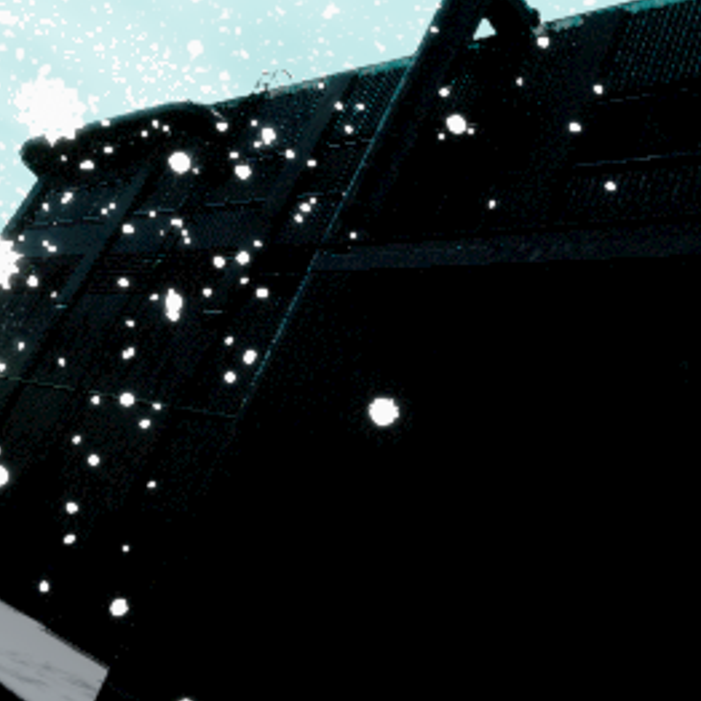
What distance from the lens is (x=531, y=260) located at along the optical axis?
4.14 m

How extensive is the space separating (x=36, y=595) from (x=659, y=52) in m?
17.0

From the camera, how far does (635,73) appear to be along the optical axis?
1561 cm

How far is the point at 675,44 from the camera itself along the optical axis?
15.3 meters

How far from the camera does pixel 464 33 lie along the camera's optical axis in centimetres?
1744

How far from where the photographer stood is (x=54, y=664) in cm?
1345

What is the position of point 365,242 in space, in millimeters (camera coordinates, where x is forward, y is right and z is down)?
(5233, 122, -711)

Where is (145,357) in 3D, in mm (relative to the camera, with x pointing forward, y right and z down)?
(21894, -4924, -53)

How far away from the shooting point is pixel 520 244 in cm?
425

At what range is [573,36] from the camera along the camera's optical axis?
1742 cm

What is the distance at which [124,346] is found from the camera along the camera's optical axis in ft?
75.1

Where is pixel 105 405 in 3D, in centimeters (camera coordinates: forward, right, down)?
(2190, -585, 112)

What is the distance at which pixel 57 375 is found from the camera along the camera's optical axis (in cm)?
2444

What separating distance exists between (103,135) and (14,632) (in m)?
18.4
